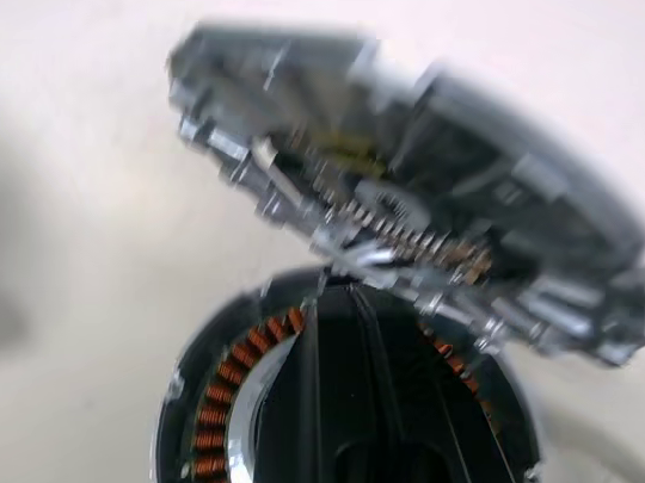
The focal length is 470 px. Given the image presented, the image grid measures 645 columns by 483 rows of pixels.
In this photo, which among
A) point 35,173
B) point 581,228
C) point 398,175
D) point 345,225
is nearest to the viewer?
point 581,228

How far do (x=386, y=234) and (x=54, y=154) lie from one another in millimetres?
153

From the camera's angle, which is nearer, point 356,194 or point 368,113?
point 368,113

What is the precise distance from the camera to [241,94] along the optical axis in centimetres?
7.9

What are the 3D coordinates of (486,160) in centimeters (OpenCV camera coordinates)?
(1.9, -0.9, 5.5)

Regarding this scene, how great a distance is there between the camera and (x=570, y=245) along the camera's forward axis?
0.197ft

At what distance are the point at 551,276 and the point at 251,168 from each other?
0.068m

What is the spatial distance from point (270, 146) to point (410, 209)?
0.031 m

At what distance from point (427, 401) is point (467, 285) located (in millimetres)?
50

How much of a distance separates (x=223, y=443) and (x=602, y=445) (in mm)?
115

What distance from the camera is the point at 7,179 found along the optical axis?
0.596 ft

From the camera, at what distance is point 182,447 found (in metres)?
0.119

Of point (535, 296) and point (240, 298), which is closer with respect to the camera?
point (535, 296)

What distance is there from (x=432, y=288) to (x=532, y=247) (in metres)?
0.052

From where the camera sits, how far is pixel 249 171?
0.368 ft

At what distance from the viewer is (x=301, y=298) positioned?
14.4 centimetres

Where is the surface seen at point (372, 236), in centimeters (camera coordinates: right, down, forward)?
(1.2, -0.1, 11.7)

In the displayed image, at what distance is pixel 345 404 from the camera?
61 mm

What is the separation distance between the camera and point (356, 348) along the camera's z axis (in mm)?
70

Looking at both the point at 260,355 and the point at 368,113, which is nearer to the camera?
the point at 368,113

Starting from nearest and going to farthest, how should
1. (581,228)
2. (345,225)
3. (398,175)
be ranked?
(581,228) < (398,175) < (345,225)

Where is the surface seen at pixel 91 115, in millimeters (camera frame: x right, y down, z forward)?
(-101, -56, 202)

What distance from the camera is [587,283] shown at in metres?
0.068
